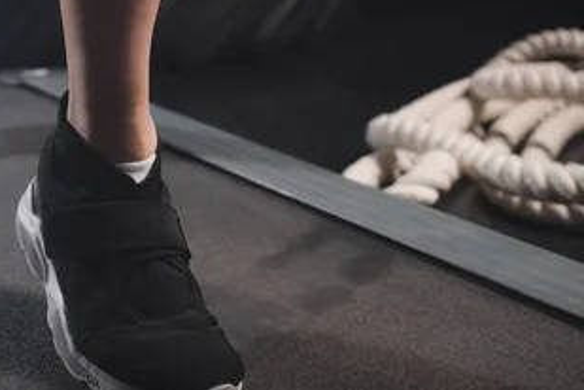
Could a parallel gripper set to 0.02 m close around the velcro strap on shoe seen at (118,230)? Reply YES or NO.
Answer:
NO
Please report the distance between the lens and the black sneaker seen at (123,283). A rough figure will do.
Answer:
1.3 m
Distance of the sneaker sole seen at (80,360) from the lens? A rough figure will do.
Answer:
1.3 m
